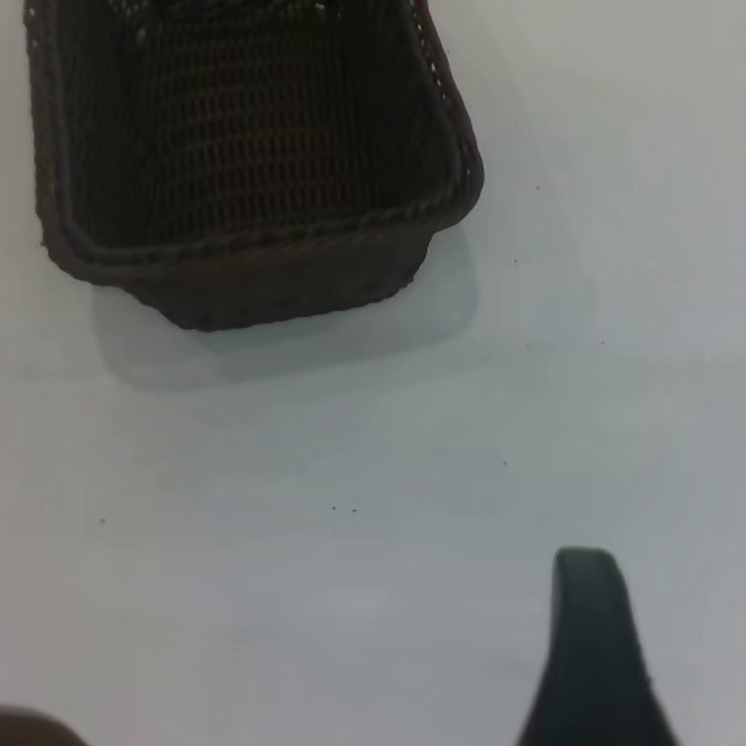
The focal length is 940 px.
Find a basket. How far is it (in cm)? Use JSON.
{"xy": [246, 148], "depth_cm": 54.5}
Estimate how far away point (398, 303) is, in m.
0.521
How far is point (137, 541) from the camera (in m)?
0.444
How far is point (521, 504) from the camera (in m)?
0.463
